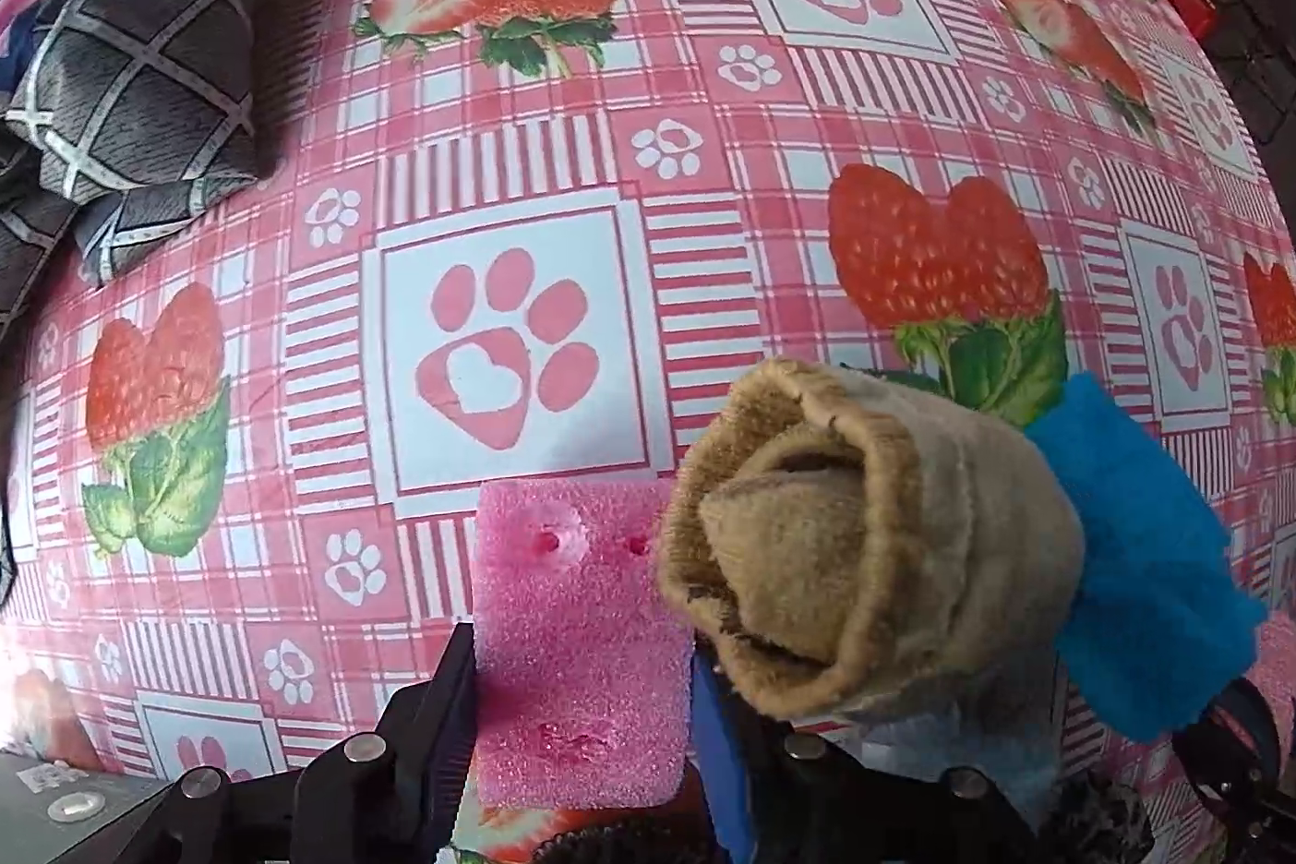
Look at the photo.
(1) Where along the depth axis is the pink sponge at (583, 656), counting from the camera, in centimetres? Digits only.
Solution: 10.4
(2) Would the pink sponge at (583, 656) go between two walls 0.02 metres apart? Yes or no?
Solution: no
